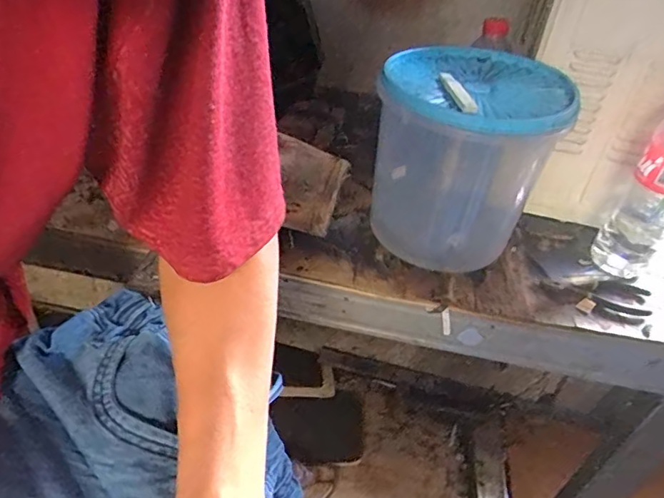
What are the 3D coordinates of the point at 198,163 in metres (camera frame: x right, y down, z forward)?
(-0.069, -0.044, 0.264)

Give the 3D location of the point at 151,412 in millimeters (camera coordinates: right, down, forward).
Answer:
(-120, 108, 341)

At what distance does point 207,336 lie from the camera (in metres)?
0.32

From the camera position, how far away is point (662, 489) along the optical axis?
1245 millimetres

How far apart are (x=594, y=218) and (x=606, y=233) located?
0.04 metres

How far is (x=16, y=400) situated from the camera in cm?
35.7

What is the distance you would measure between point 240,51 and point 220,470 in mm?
228

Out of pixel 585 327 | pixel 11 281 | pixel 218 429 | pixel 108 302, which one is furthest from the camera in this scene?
pixel 585 327

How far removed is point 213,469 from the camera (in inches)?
11.44

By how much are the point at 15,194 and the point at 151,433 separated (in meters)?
0.17

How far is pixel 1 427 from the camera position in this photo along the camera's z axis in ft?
1.12

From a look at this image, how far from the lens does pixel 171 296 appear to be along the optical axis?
336 mm

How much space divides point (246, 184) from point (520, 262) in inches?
16.19

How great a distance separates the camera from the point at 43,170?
0.827 feet

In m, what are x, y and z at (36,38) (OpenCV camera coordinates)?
(-0.116, -0.083, 0.202)

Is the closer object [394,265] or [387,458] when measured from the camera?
[394,265]

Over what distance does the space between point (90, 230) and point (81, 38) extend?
1.369ft

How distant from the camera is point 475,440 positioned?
50.30 inches

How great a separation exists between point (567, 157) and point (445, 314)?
9.76 inches

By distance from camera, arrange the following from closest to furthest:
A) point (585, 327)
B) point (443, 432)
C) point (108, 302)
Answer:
1. point (108, 302)
2. point (585, 327)
3. point (443, 432)

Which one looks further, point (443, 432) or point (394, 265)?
point (443, 432)

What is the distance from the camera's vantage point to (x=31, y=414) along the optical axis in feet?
1.14
